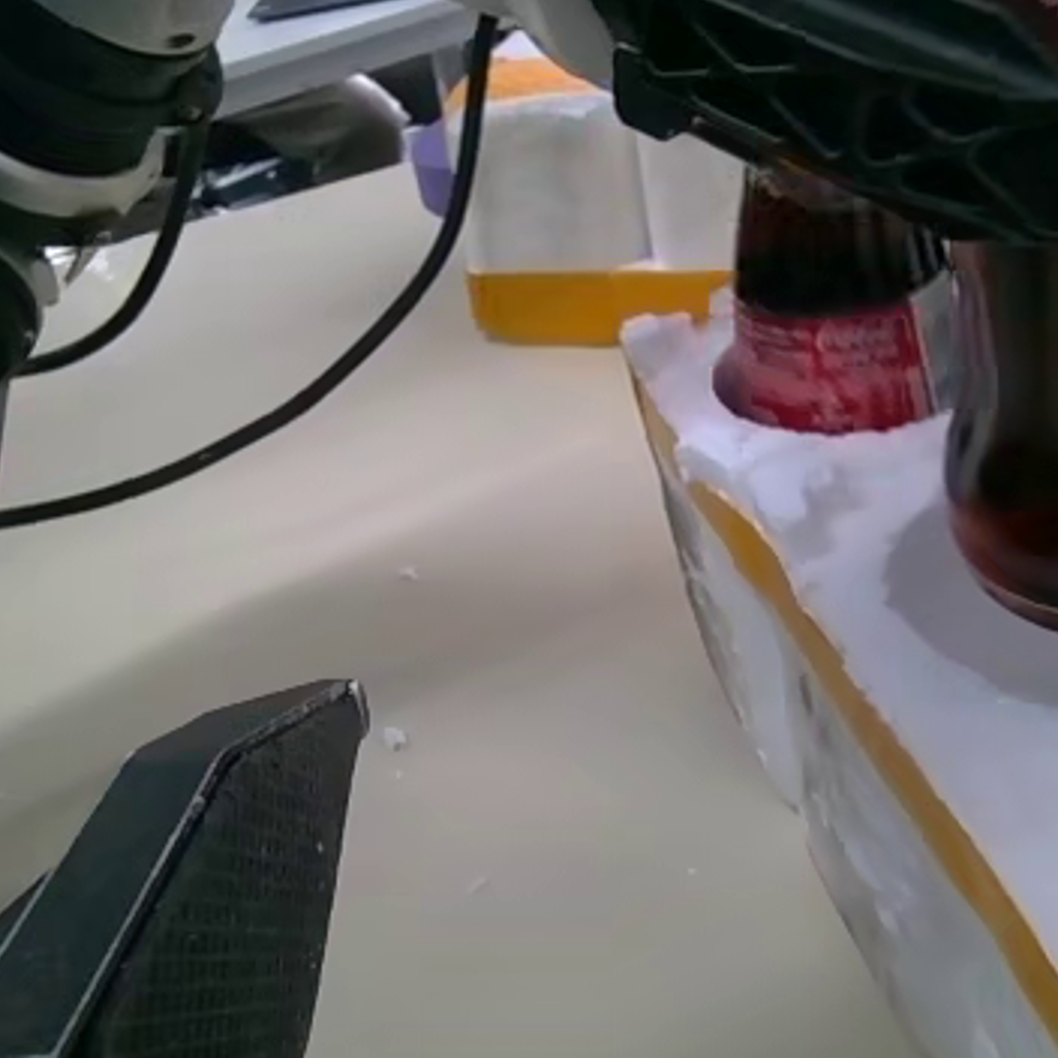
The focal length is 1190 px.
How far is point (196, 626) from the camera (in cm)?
42.1
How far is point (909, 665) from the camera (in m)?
0.194
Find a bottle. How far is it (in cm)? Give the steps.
Position in the image: (837, 281)
Endpoints: (734, 290), (938, 322)
Size in the image = √((938 - 734)² + (322 - 290)²) = 206 px
Actual size ≈ 4.4 cm
Distance = focal length · actual size / size in the image = 1190 · 4.4 / 206 = 25.4 cm
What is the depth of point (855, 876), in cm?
24.7
